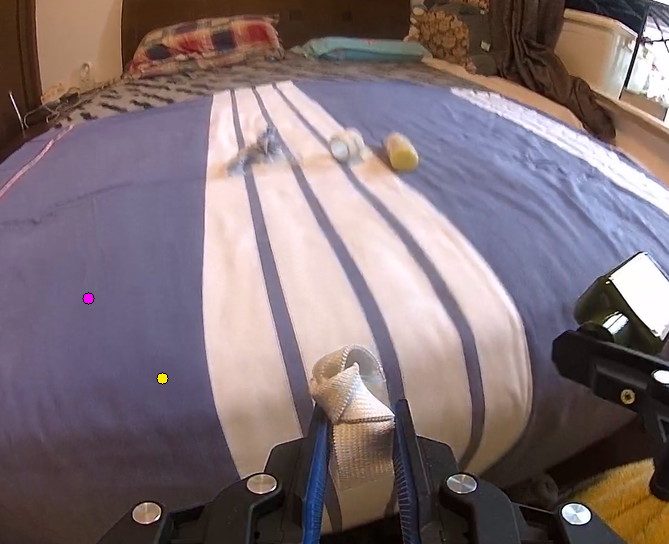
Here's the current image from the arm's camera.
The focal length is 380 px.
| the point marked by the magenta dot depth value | 23.8 cm |
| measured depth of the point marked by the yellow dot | 19.2 cm |
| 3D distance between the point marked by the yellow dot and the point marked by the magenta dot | 10.6 cm |
